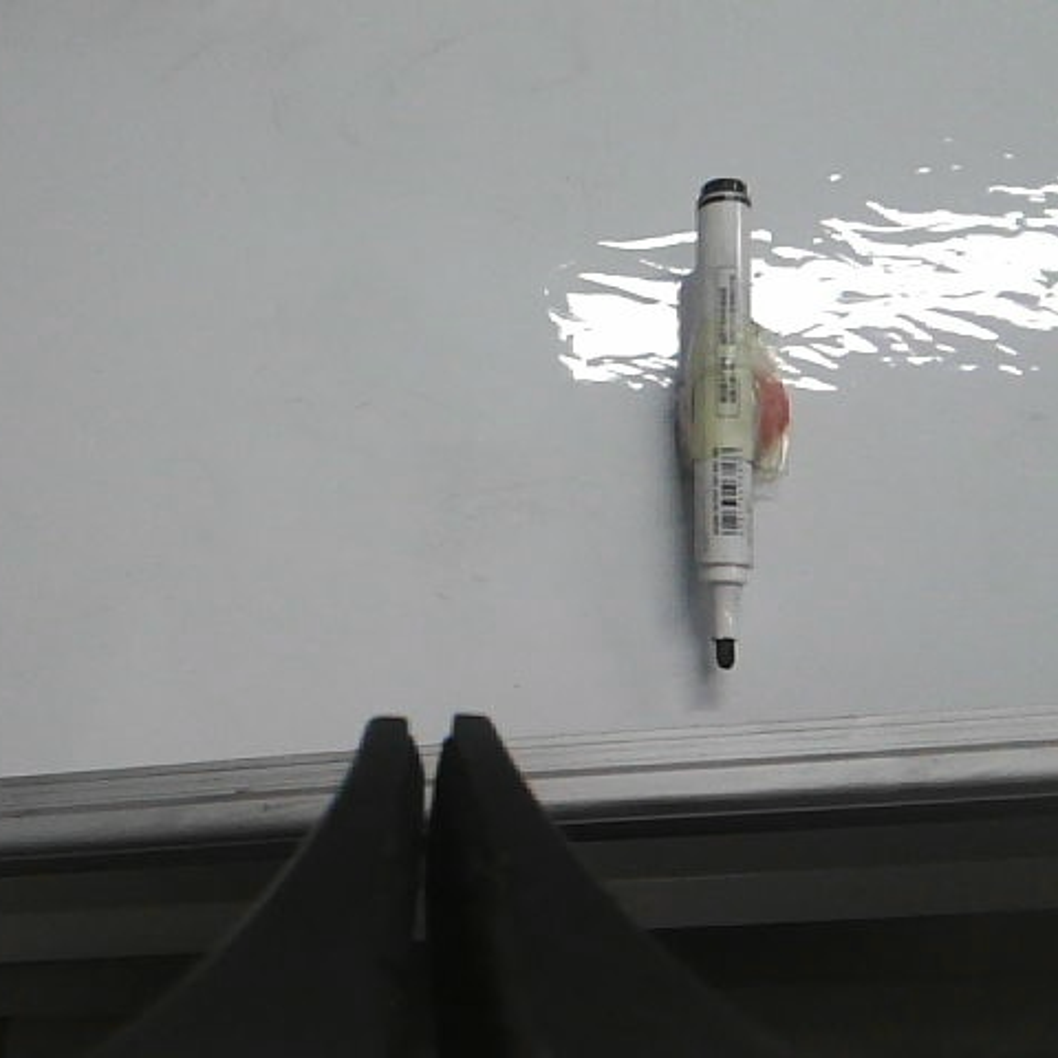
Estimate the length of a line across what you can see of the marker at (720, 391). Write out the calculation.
Real span ≈ 13.6 cm
Opposite edges: (720, 179), (720, 666)
Apparent span = 666 - 179 = 487 px
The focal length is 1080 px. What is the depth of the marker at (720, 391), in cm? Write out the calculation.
Distance from the camera = focal length · real span / apparent span = 1080 · 13.6 / 487 = 30.2 cm
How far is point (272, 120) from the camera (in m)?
0.364
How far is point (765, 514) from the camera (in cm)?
30.8
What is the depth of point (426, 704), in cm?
29.9
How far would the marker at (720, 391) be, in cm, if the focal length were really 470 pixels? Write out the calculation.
Distance from the camera = focal length · real span / apparent span = 470 · 13.6 / 487 = 13.1 cm
